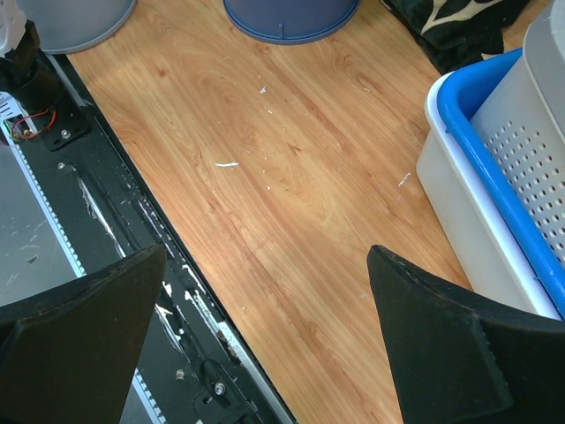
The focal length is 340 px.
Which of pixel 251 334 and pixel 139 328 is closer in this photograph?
pixel 139 328

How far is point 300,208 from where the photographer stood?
1.527 ft

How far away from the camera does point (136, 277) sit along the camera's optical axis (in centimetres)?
12.2

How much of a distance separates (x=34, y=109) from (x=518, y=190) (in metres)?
0.64

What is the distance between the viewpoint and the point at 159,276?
14.7cm

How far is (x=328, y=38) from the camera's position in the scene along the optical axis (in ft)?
1.85

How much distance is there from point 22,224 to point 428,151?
55.4 centimetres

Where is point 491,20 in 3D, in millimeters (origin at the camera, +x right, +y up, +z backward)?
(308, 275, -495)

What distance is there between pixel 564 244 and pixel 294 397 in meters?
0.30

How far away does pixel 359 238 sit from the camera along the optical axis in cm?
44.7

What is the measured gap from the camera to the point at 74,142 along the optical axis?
52.5cm

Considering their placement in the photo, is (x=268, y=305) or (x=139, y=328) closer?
(x=139, y=328)

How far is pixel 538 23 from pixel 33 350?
31.1cm

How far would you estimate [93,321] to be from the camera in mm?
94

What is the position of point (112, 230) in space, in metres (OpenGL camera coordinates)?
(-0.231, -0.028, -0.472)

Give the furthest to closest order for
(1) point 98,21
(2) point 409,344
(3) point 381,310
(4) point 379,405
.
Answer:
(1) point 98,21, (4) point 379,405, (3) point 381,310, (2) point 409,344

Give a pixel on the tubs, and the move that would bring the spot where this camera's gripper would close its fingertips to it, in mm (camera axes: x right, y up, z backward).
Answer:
(468, 194), offset (179, 33, -163)

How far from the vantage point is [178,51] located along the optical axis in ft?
1.89
